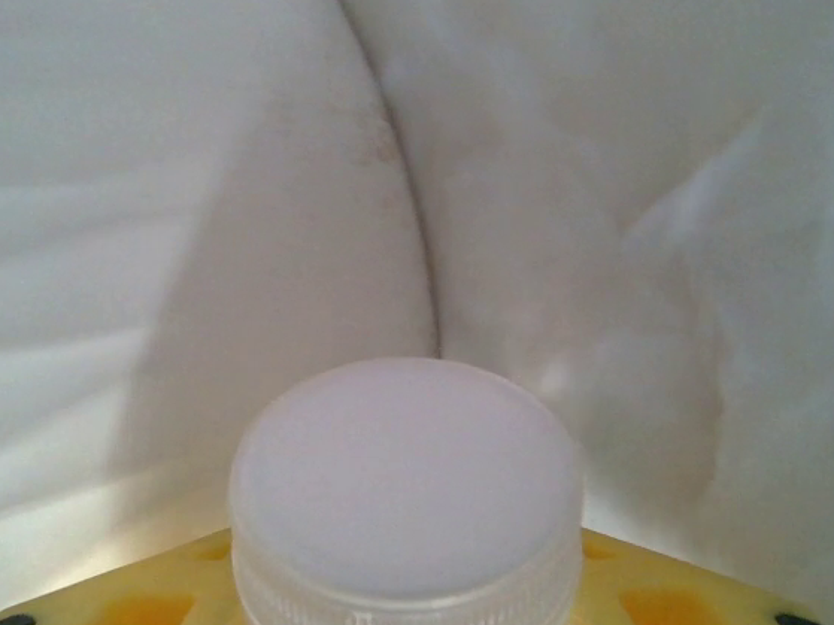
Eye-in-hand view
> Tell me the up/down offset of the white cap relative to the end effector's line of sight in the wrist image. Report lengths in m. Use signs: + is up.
+0.027
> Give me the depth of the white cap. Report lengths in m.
0.063
